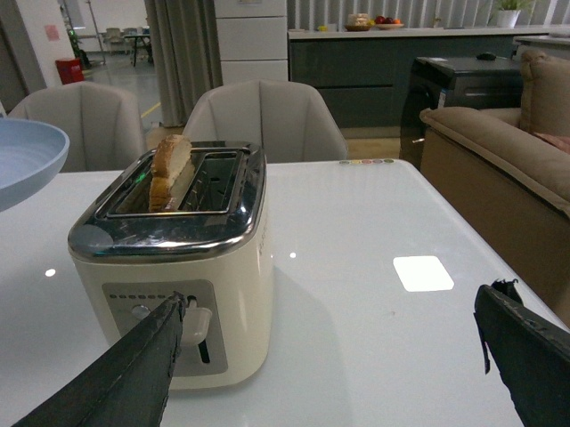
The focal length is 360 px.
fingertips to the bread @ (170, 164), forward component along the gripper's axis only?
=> 23.3 centimeters.
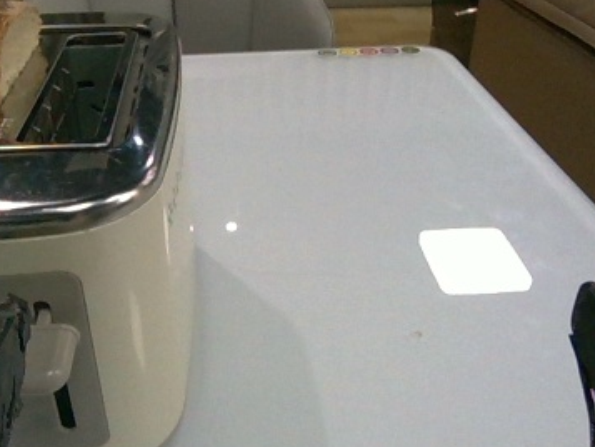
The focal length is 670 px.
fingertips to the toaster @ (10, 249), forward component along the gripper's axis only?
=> 12.6 centimeters.
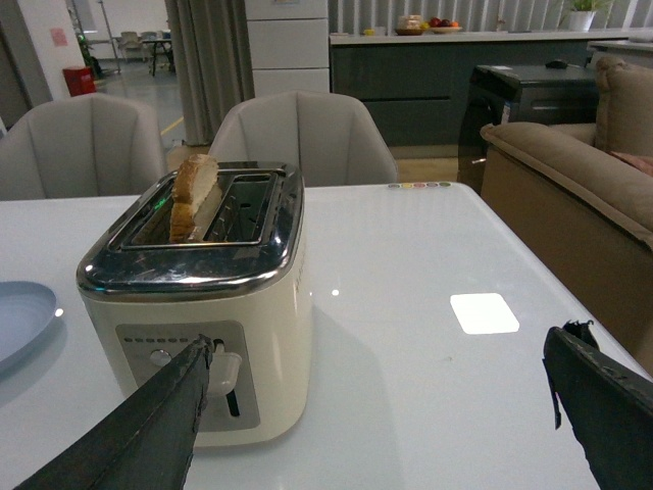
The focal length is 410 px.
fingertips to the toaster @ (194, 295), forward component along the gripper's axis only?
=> 12.6 centimeters.
